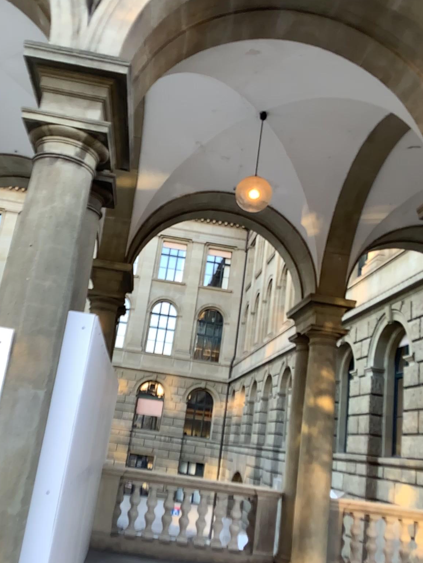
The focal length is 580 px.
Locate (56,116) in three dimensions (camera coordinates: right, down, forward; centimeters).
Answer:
(-90, -96, 330)

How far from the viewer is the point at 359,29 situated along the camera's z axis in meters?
4.52

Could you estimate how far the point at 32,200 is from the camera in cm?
319

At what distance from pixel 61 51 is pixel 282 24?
2122 mm

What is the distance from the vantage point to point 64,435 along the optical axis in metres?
3.26

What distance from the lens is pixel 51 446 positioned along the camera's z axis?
3.16 meters

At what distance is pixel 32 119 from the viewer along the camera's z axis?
10.9 feet

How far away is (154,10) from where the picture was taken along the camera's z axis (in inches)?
148

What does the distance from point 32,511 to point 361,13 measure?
409 centimetres

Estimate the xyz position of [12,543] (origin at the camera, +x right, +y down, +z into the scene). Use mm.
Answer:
(-1001, 1322, 2917)

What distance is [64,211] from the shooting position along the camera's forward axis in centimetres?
325

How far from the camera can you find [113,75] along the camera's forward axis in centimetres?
341

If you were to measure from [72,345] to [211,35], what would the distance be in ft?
9.15

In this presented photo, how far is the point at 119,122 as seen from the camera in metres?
3.58

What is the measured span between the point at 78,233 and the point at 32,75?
101cm

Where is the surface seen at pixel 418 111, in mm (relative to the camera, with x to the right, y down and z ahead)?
(1695, -1396, 4726)
